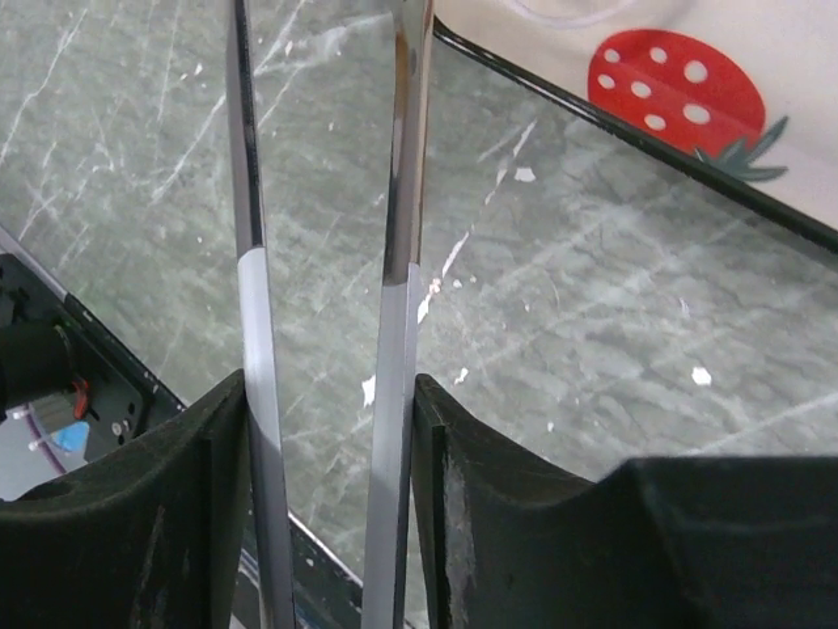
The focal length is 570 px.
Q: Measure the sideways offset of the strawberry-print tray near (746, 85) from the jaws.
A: Right 147 mm
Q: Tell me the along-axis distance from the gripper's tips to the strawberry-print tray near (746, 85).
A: 112 mm
